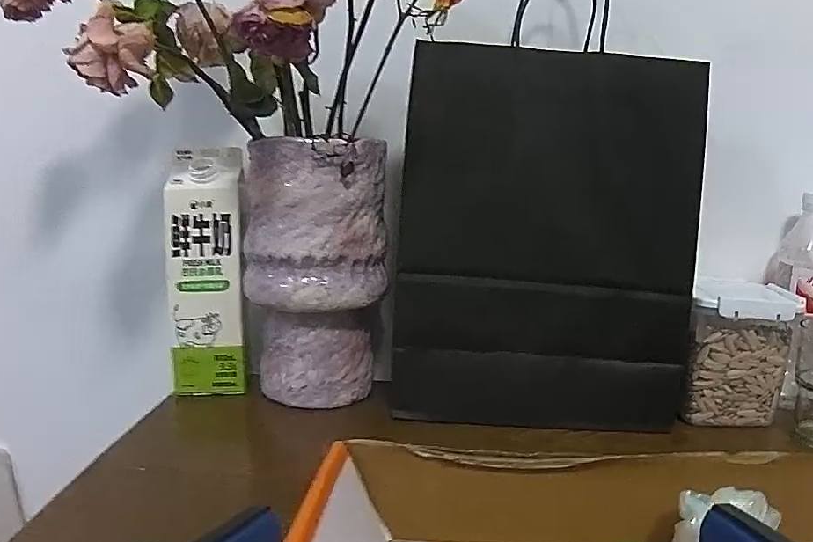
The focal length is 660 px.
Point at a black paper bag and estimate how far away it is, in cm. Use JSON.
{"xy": [552, 173], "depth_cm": 53.4}
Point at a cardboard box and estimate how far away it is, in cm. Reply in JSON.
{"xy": [523, 523], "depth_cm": 37.7}
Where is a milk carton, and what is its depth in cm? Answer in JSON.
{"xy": [201, 189], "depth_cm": 54.7}
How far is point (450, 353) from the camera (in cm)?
56.9
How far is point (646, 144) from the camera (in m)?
0.521
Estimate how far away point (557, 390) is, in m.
0.574
